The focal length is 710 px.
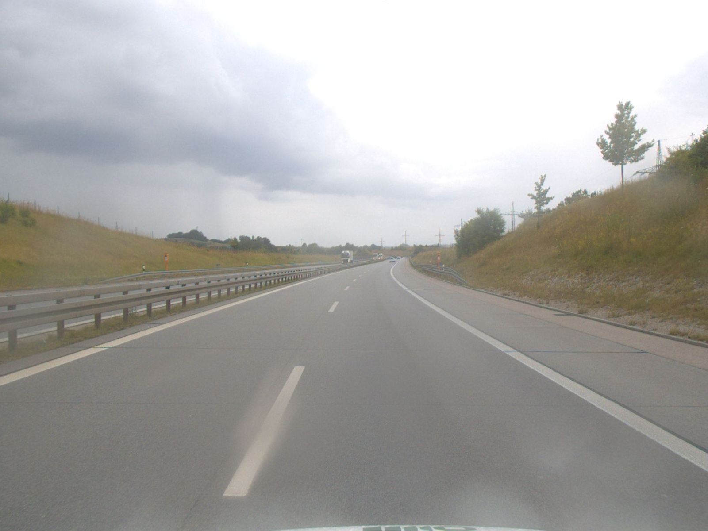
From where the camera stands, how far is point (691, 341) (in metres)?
14.2

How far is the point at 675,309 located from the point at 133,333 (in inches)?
527

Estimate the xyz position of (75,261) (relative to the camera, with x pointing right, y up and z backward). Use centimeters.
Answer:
(-2359, 35, -6164)

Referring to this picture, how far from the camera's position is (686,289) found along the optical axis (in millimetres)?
19733

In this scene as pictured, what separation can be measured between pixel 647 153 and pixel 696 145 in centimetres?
1070

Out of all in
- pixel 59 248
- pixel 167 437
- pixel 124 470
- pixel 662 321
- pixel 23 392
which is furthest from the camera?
pixel 59 248

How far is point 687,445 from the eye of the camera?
6048mm

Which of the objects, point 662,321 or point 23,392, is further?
point 662,321

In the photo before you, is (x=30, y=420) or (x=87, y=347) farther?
(x=87, y=347)

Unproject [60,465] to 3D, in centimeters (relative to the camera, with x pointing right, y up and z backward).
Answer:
(-219, -142, -543)

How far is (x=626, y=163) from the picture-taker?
50.3 m

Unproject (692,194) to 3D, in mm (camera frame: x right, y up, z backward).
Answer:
(15168, 3042, -31438)

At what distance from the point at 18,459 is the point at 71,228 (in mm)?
77158

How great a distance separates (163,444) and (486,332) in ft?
36.4

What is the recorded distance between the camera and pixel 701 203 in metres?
28.9

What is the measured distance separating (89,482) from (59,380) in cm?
448

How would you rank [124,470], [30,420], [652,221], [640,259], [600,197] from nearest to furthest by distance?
[124,470] < [30,420] < [640,259] < [652,221] < [600,197]

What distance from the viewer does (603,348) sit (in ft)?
42.8

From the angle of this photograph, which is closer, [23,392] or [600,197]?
[23,392]

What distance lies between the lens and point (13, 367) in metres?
10.3

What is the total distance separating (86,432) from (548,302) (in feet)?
73.3

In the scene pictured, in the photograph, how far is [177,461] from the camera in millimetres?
5499

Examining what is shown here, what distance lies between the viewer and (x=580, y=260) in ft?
111
